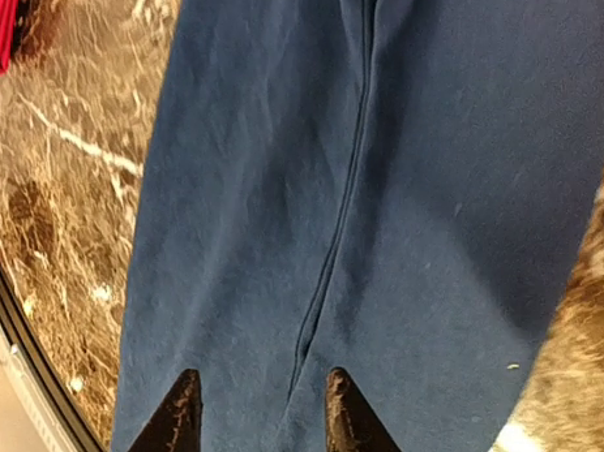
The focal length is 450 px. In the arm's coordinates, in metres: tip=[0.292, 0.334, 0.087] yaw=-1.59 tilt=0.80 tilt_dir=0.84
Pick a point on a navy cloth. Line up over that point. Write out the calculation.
Navy cloth: at (385, 111)
Going straight down, the gripper lands at: (390, 310)
Offset right in the image ≈ 0.002 m
Offset up in the image ≈ 0.071 m
Image right, in the arm's axes = (cos(yaw), sin(yaw)) = (cos(-1.59), sin(-1.59)) = (-0.019, -1.000)
Image up, in the arm's axes = (-sin(yaw), cos(yaw)) = (1.000, -0.019)
Move = offset right · image right + offset up · image up = 0.002 · (-0.019, -1.000) + 0.071 · (1.000, -0.019) = (0.071, -0.003) m
Target = tip + move = (0.292, 0.334) + (0.071, -0.003) = (0.363, 0.331) m
Distance to move = √(0.071² + (-0.003)²) = 0.071 m
Lined up already (within 0.02 m)? 0.071 ≥ 0.02, so no
